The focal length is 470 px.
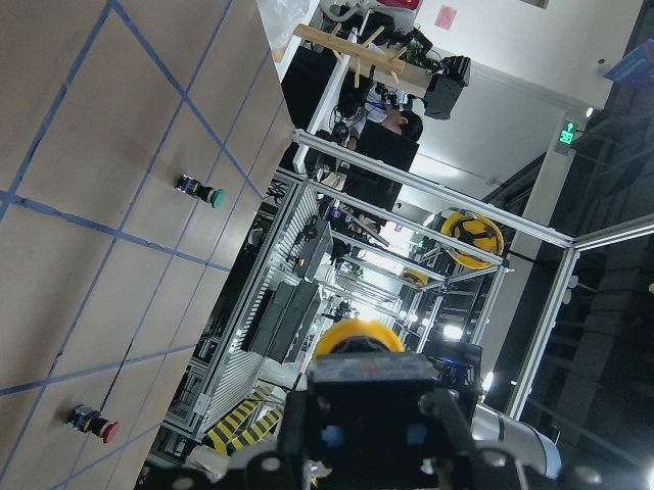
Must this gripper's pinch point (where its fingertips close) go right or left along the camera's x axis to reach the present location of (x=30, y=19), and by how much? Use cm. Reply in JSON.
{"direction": "left", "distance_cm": 28.4}

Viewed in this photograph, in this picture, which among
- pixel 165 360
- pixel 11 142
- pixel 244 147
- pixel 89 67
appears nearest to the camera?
pixel 11 142

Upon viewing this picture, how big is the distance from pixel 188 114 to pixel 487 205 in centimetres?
94.0

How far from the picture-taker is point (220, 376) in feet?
6.465

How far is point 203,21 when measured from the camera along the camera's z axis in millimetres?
714

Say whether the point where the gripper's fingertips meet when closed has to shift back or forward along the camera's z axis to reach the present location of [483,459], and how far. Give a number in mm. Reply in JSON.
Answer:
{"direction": "back", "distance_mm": 49}

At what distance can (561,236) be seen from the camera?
1.378 meters

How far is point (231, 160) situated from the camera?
1062mm

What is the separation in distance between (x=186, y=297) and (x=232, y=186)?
0.291m

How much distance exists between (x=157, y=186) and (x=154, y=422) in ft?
2.664

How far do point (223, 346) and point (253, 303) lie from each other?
8.59 inches

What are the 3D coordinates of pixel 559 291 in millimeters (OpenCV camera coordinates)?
(669, 130, 1381)

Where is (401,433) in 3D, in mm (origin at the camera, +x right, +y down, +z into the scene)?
(20, 53, 136)

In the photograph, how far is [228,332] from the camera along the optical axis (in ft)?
6.469

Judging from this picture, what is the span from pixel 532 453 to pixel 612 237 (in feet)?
2.585

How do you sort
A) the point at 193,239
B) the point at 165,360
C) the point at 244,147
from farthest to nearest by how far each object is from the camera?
the point at 165,360 → the point at 244,147 → the point at 193,239

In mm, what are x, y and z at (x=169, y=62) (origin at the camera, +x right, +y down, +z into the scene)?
(-227, -260, 668)

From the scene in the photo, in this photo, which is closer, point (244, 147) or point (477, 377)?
point (477, 377)

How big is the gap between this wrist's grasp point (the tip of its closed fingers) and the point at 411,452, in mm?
28

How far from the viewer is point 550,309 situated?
1388 millimetres

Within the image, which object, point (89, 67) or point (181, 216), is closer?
point (89, 67)

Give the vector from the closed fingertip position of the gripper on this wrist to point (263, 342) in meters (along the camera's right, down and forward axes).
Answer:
(-0.319, 0.383, 2.022)

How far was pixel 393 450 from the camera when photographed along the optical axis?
13.5 centimetres

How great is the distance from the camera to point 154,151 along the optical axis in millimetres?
729

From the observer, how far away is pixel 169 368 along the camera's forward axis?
4.047ft

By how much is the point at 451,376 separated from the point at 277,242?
1.534m

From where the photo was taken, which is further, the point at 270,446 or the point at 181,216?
the point at 181,216
